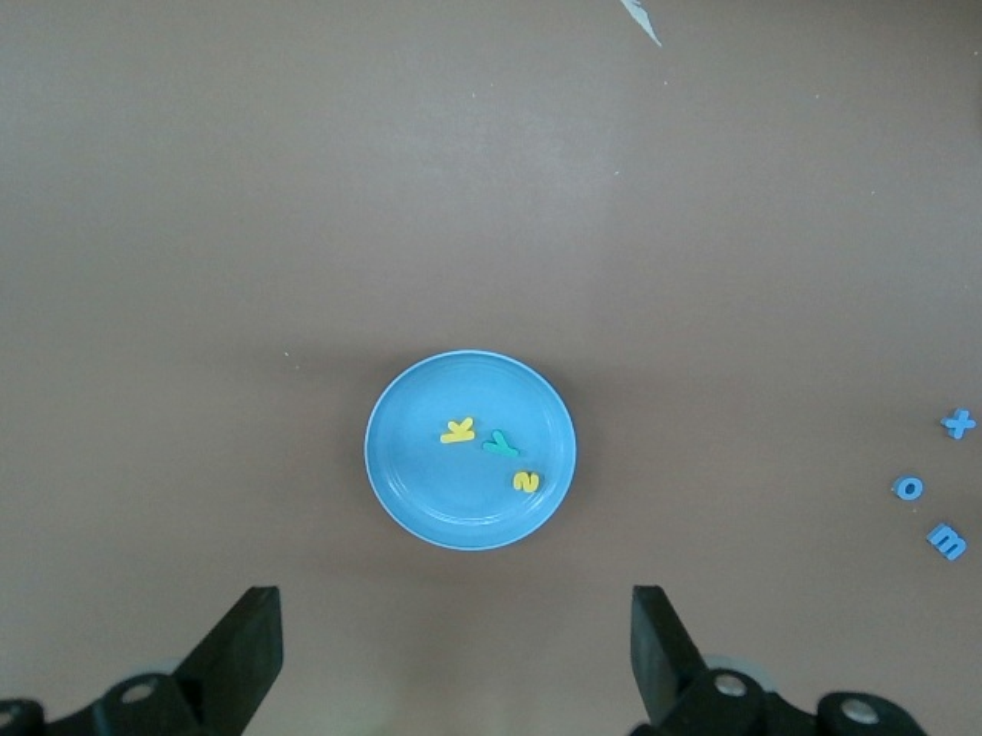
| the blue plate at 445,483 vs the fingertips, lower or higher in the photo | higher |
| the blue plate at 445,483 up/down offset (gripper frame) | 81 millimeters down |
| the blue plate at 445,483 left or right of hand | left |
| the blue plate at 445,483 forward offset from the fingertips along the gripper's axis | 413 millimeters |
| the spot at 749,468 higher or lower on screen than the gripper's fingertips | higher |
